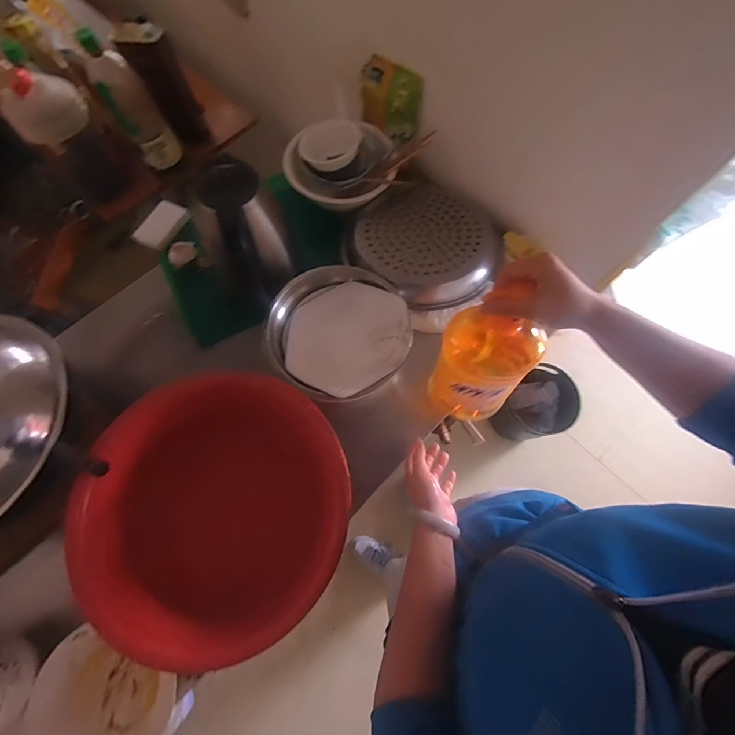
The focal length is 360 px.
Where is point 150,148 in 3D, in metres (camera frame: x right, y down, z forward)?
(-0.488, -0.492, 0.811)

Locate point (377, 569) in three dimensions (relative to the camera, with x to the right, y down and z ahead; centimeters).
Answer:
(3.2, 63.7, 113.9)

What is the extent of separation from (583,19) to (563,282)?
1.467ft

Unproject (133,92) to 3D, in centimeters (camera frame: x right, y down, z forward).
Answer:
(-47.3, -55.7, 73.2)

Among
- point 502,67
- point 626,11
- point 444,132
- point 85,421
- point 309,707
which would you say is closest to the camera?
point 626,11

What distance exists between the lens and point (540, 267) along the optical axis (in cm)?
34.6

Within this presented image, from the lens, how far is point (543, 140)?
0.708m

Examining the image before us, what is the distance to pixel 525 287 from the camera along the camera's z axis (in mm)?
356

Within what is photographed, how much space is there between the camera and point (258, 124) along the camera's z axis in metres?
0.966

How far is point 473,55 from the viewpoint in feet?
2.149

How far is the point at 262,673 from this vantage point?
0.993m

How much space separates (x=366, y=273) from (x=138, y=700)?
2.212ft

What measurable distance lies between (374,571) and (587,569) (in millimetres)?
1056

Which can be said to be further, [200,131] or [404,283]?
[200,131]

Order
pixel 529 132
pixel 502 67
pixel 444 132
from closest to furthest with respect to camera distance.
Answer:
pixel 502 67 < pixel 529 132 < pixel 444 132

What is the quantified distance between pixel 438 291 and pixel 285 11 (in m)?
0.730

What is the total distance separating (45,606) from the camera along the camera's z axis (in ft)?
2.067

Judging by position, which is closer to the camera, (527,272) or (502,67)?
(527,272)

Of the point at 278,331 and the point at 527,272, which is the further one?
the point at 278,331

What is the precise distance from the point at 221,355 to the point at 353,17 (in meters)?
0.738

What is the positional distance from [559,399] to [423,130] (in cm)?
91.4

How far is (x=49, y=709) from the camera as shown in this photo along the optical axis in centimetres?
44.9

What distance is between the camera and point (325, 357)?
589mm
